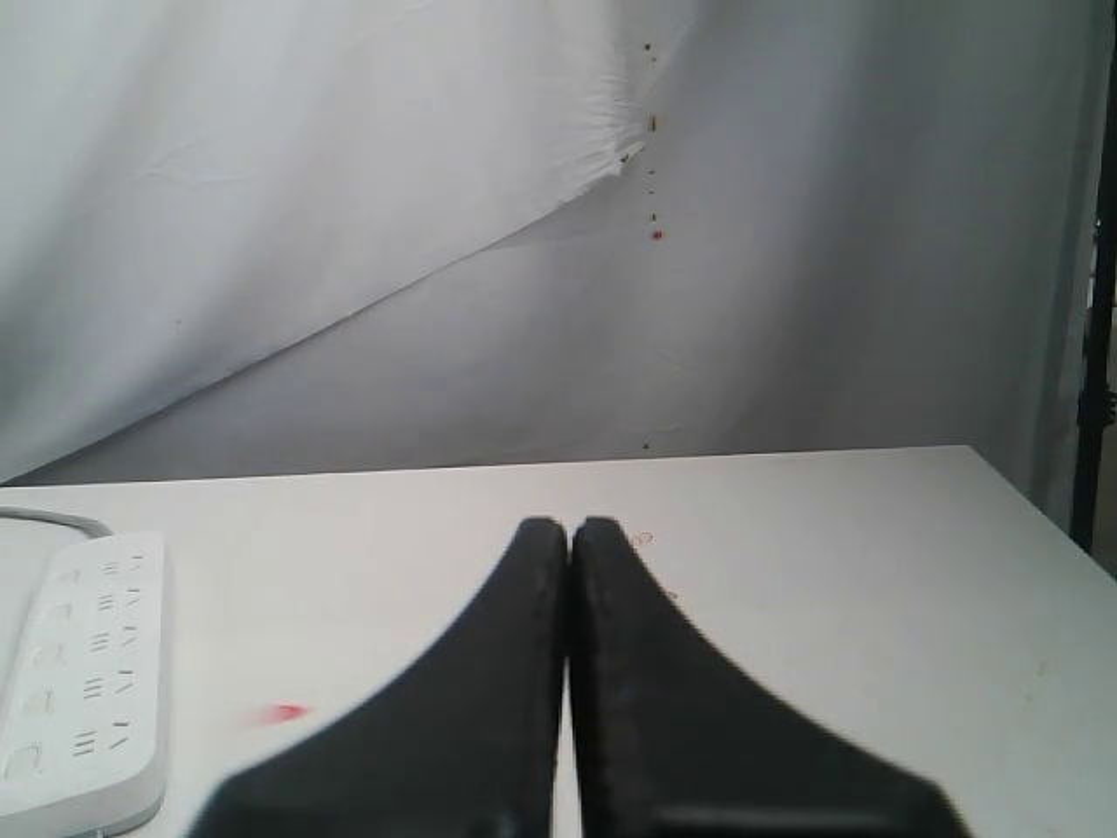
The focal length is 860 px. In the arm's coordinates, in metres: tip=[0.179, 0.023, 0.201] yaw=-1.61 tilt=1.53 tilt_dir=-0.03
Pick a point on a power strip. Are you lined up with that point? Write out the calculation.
Power strip: pixel (88, 673)
Where the gripper would land if lowered vertically: below the image
Error right in the image ≈ -0.252 m
Error up in the image ≈ 0.259 m
Image right, in the arm's axes = (cos(yaw), sin(yaw)) = (cos(-1.61), sin(-1.61)) = (-0.039, -0.999)
Image up, in the arm's axes = (-sin(yaw), cos(yaw)) = (0.999, -0.039)
Move = error right × image right + error up × image up = -0.252 × (-0.039, -0.999) + 0.259 × (0.999, -0.039) = (0.269, 0.242) m
Goal = tip + move = (0.179, 0.023) + (0.269, 0.242) = (0.448, 0.265) m
Distance to move = √(0.269² + 0.242²) = 0.362 m
Lined up (within 0.02 m)? 0.362 ≥ 0.02, so no
